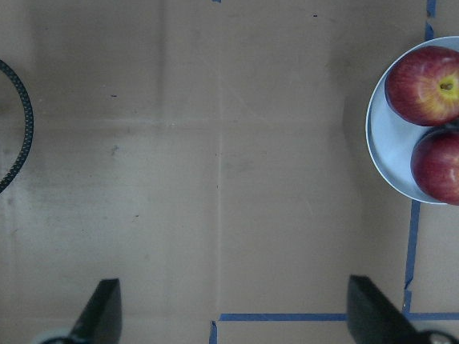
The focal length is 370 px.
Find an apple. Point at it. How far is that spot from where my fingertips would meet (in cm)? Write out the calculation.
Where the fingertips would meet: pixel (232, 286), depth: about 16.0 cm
Apple: pixel (422, 80), depth: about 34.5 cm
Ahead = object depth - fingertip depth = 34.5 - 16.0 = 18.5 cm
Right of the fingertips: about 19.2 cm
Down from the fingertips: about -12.6 cm
Straight-line distance = sqrt(ahead^2 + right^2 + down^2) = sqrt(18.5^2 + 19.2^2 + (-12.6)^2) = 29.5 cm
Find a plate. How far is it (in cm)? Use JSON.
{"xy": [392, 138], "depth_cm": 41.5}
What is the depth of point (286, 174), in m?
0.431
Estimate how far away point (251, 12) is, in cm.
40.5
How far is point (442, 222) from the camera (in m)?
0.438
